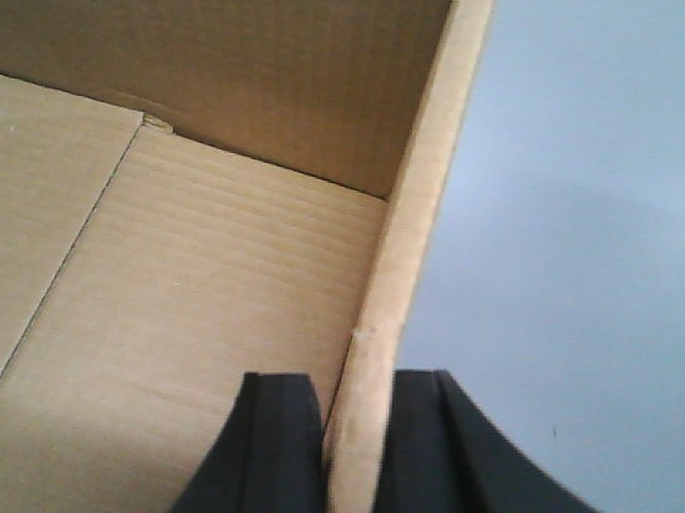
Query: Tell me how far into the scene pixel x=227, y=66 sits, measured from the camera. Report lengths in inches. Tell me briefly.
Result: Pixel x=227, y=66 is at a depth of 10.5 in.
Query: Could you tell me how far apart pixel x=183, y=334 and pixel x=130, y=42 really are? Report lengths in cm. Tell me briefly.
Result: Measured point to point, pixel x=183, y=334 and pixel x=130, y=42 are 13.6 cm apart.
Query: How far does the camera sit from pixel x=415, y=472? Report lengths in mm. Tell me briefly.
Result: The depth of pixel x=415, y=472 is 82 mm.
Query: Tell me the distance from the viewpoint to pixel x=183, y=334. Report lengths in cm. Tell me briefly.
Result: Looking through the camera, pixel x=183, y=334 is about 29.4 cm away.
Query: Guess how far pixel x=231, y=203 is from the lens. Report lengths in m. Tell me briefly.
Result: The distance from the camera to pixel x=231, y=203 is 0.324 m.
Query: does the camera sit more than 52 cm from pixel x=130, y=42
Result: no
